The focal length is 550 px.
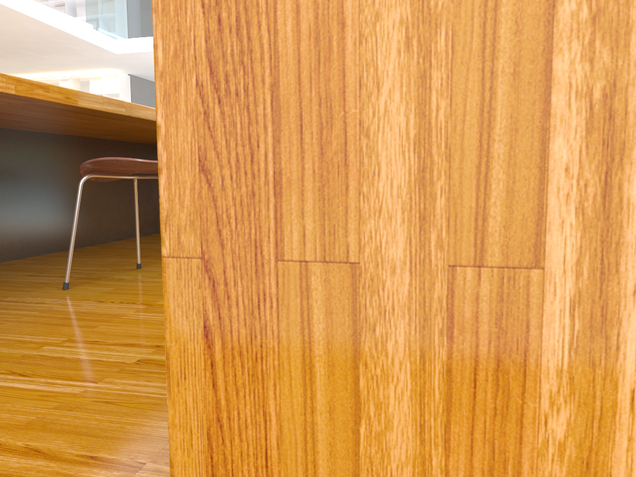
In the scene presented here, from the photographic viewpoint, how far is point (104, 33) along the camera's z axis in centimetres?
887

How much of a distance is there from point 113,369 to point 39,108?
1.07m

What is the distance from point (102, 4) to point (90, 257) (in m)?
7.85

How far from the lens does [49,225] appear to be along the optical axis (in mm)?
2559

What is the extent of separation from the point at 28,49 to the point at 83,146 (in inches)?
280

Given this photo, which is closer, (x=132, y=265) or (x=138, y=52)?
(x=132, y=265)

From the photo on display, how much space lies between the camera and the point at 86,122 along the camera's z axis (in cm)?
209

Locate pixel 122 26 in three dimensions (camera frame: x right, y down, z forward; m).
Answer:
(-3.11, -3.38, 8.78)

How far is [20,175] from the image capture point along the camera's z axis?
238cm

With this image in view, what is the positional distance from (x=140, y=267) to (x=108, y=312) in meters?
0.71

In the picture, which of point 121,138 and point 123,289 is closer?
point 123,289

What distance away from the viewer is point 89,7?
29.1 ft

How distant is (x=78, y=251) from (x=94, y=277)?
2.70ft

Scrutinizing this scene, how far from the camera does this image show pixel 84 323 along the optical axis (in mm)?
1304

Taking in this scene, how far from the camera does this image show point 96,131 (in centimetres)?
252

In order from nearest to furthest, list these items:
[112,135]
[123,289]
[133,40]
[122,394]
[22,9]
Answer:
[122,394], [123,289], [112,135], [22,9], [133,40]

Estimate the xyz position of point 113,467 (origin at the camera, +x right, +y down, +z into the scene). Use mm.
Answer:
(-240, 269, 647)

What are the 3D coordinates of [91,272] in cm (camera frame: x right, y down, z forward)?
(-83, 12, 203)

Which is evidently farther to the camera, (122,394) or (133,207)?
(133,207)

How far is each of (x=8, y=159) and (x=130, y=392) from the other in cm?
185

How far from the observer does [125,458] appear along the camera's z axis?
0.67 m

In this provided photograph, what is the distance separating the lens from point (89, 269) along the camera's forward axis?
2.10 meters

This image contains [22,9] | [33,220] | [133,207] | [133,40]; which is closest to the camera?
[33,220]
